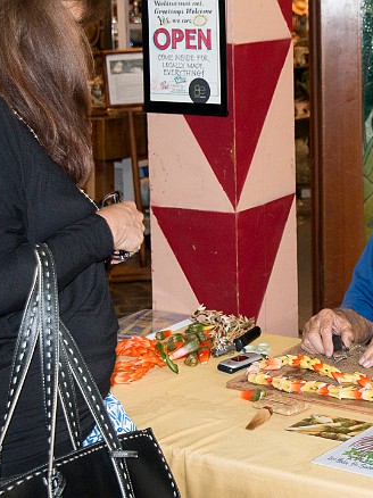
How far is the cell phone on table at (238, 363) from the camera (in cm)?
259.4
